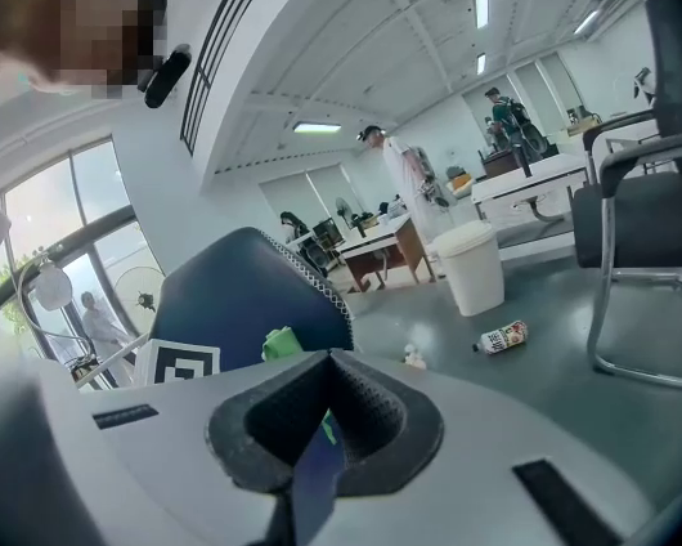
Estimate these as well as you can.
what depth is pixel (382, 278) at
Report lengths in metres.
Approximately 2.147 metres

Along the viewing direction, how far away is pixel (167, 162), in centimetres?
Approximately 245.3 centimetres

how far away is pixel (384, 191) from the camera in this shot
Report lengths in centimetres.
Approximately 556.0 centimetres

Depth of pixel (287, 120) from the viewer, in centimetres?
Approximately 271.6 centimetres

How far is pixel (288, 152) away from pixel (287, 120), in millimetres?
Approximately 1332 millimetres

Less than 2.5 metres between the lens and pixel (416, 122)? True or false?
False

